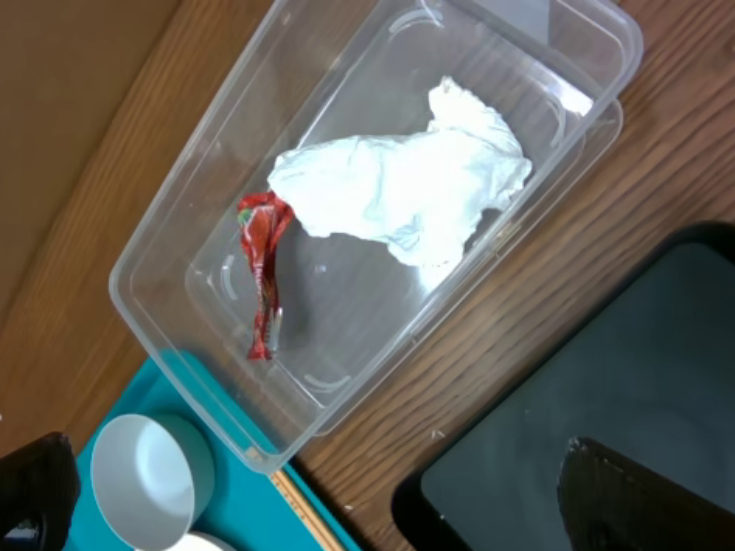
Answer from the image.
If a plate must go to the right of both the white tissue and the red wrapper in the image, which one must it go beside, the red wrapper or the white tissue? The white tissue
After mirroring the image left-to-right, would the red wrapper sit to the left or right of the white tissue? Right
